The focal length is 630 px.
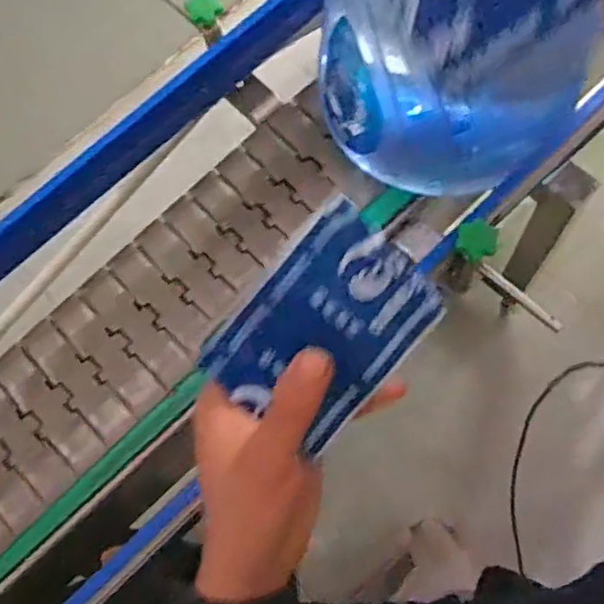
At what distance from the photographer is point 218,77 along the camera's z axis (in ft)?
2.361

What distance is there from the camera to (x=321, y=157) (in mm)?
691

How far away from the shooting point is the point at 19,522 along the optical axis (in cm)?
59.9

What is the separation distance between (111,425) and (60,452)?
0.052 m

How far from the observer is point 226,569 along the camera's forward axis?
29.0cm

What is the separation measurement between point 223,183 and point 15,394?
0.303 m

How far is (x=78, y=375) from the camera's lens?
2.075 ft

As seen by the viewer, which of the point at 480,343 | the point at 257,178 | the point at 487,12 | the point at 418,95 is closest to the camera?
the point at 487,12

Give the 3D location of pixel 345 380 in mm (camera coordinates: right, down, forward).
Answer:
(22, 39, 308)

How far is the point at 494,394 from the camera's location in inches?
49.58

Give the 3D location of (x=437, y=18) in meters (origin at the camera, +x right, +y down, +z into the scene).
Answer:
(0.043, -0.090, 0.204)

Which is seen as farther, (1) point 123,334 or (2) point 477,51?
(1) point 123,334

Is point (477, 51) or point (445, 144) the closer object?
point (477, 51)

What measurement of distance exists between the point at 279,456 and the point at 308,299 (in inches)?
2.95

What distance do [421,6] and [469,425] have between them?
118.6 centimetres

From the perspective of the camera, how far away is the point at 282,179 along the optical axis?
0.683 m

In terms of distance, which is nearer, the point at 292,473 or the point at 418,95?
the point at 292,473

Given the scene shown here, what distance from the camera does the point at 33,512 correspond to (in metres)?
0.600

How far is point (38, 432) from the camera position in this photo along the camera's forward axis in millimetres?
612

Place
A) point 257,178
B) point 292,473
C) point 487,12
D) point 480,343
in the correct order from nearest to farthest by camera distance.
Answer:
point 487,12
point 292,473
point 257,178
point 480,343

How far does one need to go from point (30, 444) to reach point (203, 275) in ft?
0.776

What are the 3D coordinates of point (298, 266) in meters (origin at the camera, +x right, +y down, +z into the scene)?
(-0.001, -0.017, 0.298)

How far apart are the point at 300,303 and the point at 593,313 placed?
107.9cm
